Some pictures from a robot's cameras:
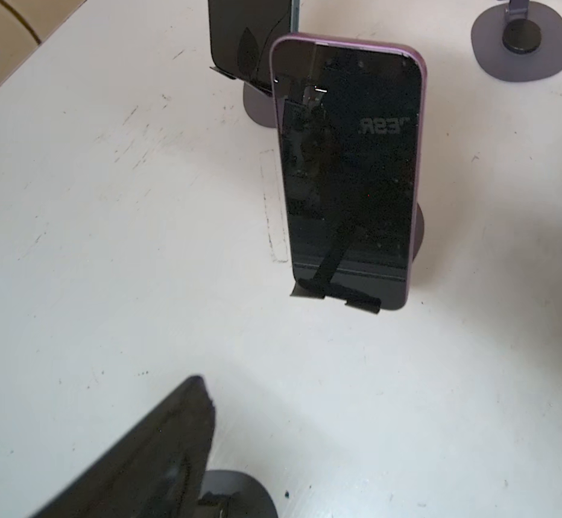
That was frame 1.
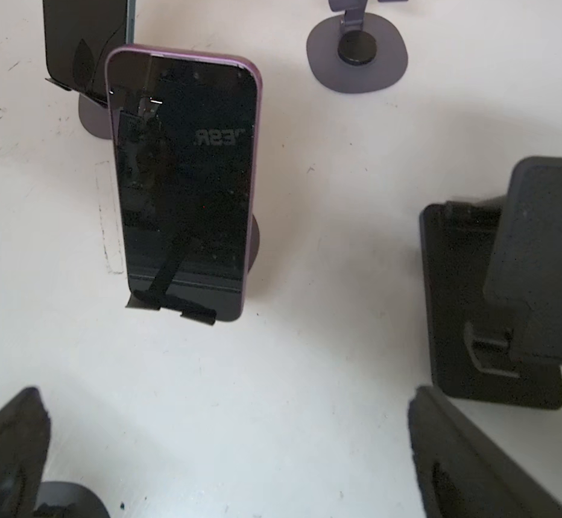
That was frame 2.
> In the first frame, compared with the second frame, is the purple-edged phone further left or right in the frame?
Right.
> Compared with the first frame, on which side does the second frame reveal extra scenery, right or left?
Right.
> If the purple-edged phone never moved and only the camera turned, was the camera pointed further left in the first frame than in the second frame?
Yes.
